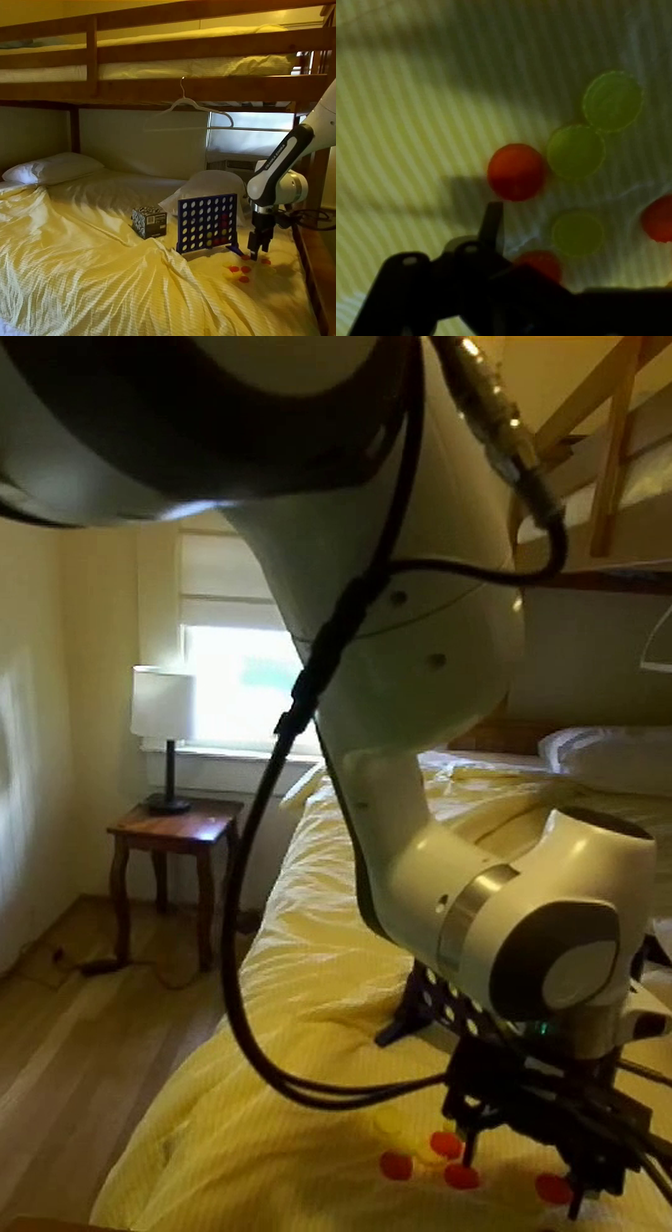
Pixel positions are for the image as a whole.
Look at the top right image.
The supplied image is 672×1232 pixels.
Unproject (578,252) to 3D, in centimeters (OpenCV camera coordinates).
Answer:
(4.5, 5.1, 20.4)

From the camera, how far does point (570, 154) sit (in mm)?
178

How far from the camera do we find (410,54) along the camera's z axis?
167 mm

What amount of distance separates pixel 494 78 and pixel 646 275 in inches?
6.00

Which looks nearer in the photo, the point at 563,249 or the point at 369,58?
the point at 369,58

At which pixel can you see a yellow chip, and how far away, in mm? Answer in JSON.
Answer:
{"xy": [578, 232], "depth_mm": 199}

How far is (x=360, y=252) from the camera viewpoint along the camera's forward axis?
0.686 ft

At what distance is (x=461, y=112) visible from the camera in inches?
6.91

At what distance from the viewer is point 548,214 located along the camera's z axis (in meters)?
0.20

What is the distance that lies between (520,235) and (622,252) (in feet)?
0.21

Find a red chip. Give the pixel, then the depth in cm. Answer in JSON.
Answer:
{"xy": [666, 217], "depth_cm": 19.3}

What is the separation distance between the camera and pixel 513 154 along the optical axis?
0.18 metres

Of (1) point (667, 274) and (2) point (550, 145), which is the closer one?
(2) point (550, 145)

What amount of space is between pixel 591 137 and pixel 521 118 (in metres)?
0.04

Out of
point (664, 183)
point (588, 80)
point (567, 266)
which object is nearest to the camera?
point (588, 80)

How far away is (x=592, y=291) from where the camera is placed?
0.09 m

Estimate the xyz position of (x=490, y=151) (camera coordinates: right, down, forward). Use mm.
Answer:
(-7, -9, 183)

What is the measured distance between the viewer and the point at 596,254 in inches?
8.11

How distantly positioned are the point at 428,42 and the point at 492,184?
7.7 centimetres
